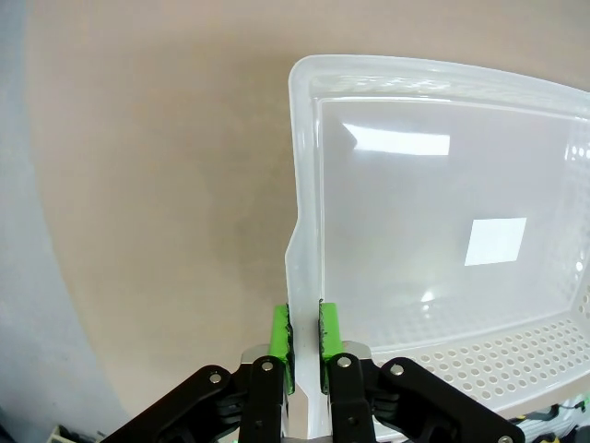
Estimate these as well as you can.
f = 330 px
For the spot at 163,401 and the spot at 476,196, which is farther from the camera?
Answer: the spot at 476,196
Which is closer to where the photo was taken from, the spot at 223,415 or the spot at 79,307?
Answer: the spot at 223,415
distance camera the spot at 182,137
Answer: 196 millimeters
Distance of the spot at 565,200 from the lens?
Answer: 199 millimeters
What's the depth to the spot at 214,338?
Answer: 261 millimeters
